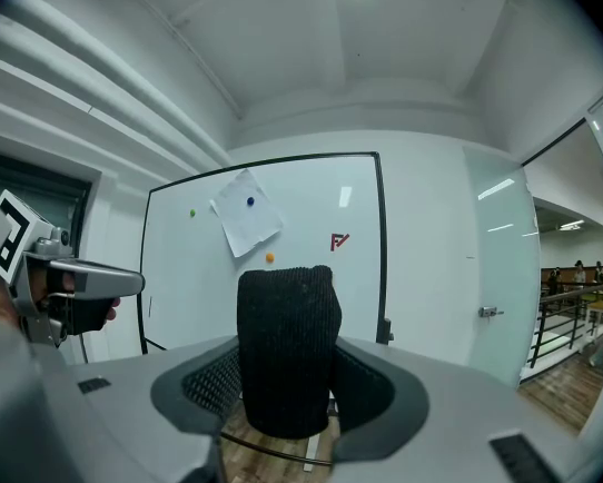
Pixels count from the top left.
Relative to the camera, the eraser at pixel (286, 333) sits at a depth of 3in.
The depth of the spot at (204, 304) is 24in.
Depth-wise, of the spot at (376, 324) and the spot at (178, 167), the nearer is the spot at (376, 324).
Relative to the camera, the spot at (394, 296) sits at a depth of 43in.
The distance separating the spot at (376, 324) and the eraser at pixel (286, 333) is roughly 20in.
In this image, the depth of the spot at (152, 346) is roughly 26in.
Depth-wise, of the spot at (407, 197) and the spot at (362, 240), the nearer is the spot at (362, 240).
